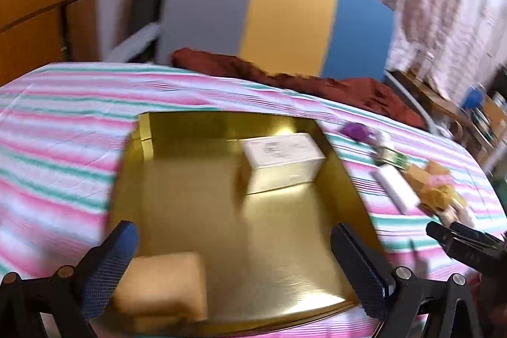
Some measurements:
Which direction, right or left, would a robot push the rust-brown cloth near (365, 94) to get it to the cream-coloured small carton near (276, 161)?
Answer:
Left.
is a 16cm opening between the fingers wide enough for the cream-coloured small carton near (276, 161)?
Answer:
Yes.
To end up at the rust-brown cloth near (365, 94), should the tray near (273, 273) be nudged left or right?
Answer:
Right.
Say whether the cream-coloured small carton near (276, 161) appears up or down from the tray near (273, 273) in the image.
Answer:
Up.
The tray near (273, 273) stays put while the rust-brown cloth near (365, 94) is moved to it. Is that move closer to the camera or farther from the camera?
Answer:
Closer.
